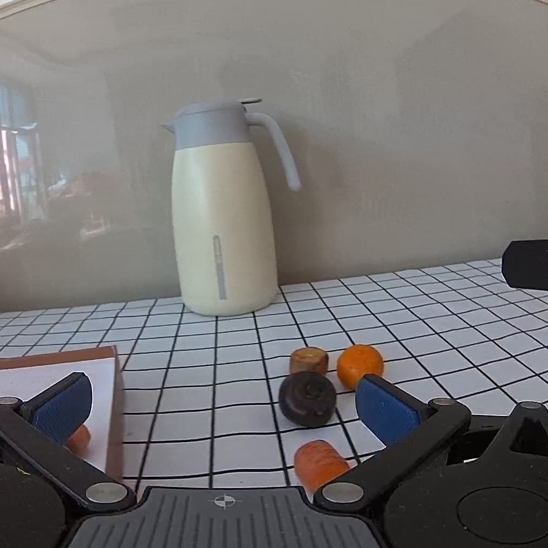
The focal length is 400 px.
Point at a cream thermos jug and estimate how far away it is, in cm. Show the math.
Pixel: (223, 220)
Edges: (227, 101), (247, 313)
Size in pixels = sqrt((247 - 227)^2 + (313 - 101)^2) = 213 px
True size ≈ 27.0 cm
Depth = focal length * true size / size in pixels = 400 * 27.0 / 213 = 50.7 cm
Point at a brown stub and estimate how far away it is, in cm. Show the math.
Pixel: (309, 360)
Edges: (290, 360), (328, 360)
Size in pixels = 328 - 290 = 38 px
True size ≈ 3.3 cm
Depth = focal length * true size / size in pixels = 400 * 3.3 / 38 = 34.7 cm
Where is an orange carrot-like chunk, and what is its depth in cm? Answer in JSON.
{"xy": [320, 463], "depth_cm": 20.7}
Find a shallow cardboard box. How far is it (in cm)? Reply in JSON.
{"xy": [115, 393], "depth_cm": 27.0}
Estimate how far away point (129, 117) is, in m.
0.59
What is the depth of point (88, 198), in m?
0.62
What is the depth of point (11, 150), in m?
0.60
